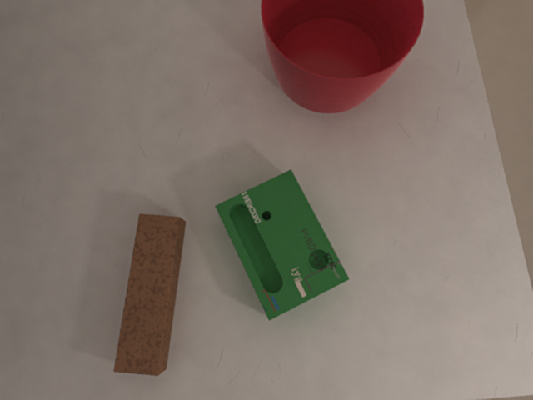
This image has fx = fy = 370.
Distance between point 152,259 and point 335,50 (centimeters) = 38.8 cm
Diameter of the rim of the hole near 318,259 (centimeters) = 2.4 cm
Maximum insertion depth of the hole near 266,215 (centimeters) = 2.2 cm
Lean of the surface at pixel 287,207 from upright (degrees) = 90°
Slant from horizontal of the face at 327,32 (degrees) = 0°
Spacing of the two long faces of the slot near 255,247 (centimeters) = 2.4 cm
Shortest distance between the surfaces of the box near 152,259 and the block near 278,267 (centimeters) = 4.6 cm
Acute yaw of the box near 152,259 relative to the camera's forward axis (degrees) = 8°
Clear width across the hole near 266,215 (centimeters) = 1.2 cm
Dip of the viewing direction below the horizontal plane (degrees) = 77°
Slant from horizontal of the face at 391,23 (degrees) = 80°
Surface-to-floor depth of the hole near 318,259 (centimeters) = 1.0 cm
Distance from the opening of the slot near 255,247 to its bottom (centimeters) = 1.6 cm
